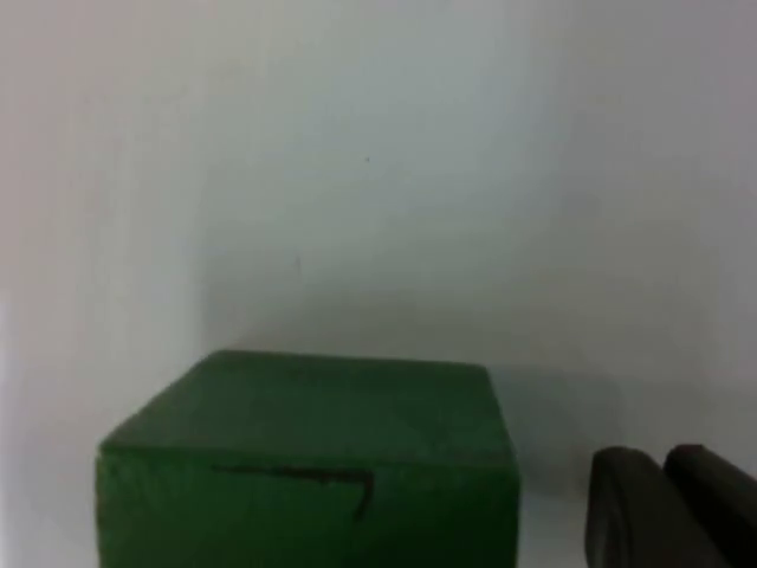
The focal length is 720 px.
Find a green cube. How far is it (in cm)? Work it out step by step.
Position in the image: (266, 460)
Endpoints: (98, 459), (513, 459)
Apparent span = 513 - 98 = 415 px
True span: about 4.9 cm
Depth = focal length * true span / apparent span = 720 * 4.9 / 415 = 8.5 cm
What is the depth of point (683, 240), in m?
0.126
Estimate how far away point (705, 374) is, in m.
0.129
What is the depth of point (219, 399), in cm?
10.4
